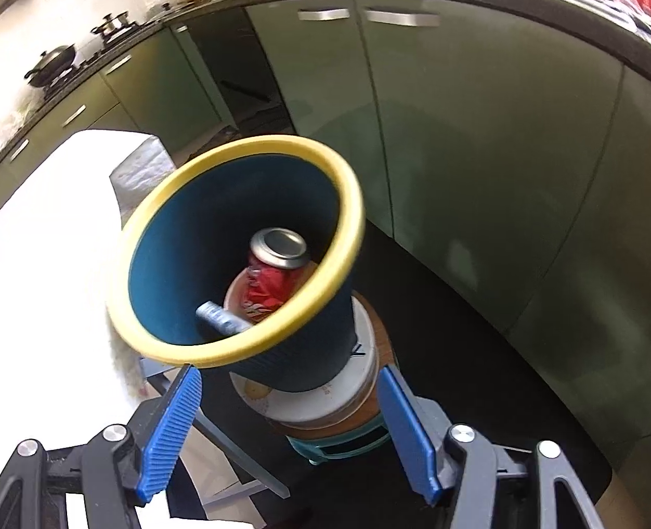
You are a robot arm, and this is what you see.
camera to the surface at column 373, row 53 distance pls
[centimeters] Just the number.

45

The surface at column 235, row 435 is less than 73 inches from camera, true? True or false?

true

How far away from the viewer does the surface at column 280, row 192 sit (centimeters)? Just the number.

33

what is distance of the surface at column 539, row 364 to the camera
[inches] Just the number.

23

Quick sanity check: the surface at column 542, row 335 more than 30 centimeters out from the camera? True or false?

true

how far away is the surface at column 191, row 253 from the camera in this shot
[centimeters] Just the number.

34

